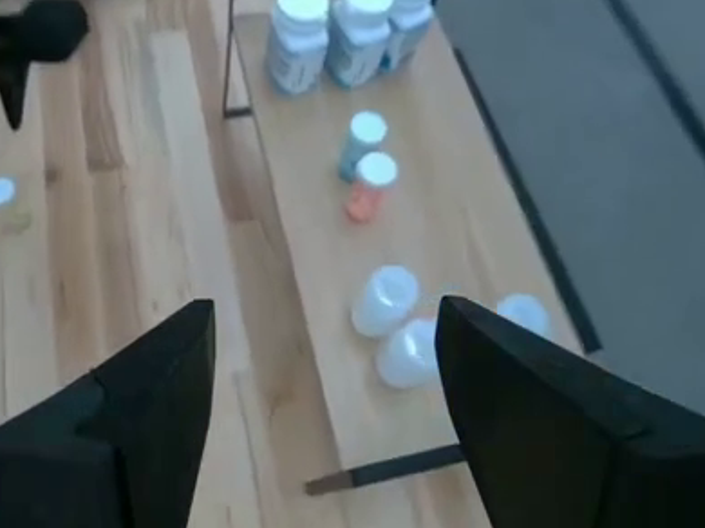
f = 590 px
What lateral offset do the fingertips have to make up to be aligned with the orange bottle at pixel <376, 174>?
a) right 6.3 cm
b) left 6.3 cm

a) right 6.3 cm

Please check if the fingers are aligned to the white-capped small bottle at pixel <299, 18> within 2 cm.
a) No
b) Yes

a) No

What's the approach distance from the fingertips to the white-capped small bottle at pixel <299, 18>?
a) 72.1 cm
b) 36.8 cm

b) 36.8 cm

Depth to the orange bottle at pixel <376, 174>, please.
a) 20.2 cm
b) 83.7 cm
c) 41.1 cm

c) 41.1 cm

